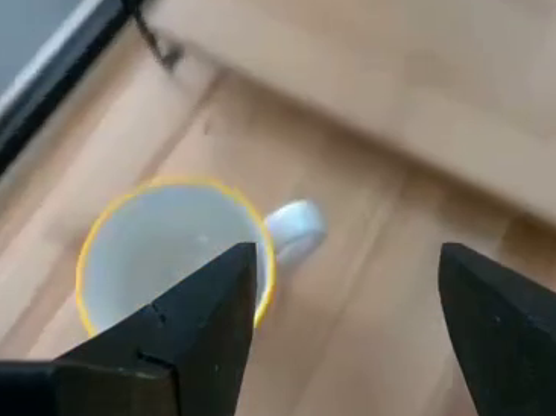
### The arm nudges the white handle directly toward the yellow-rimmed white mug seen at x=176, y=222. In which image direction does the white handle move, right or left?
left

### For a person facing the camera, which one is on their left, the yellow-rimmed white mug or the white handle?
the white handle

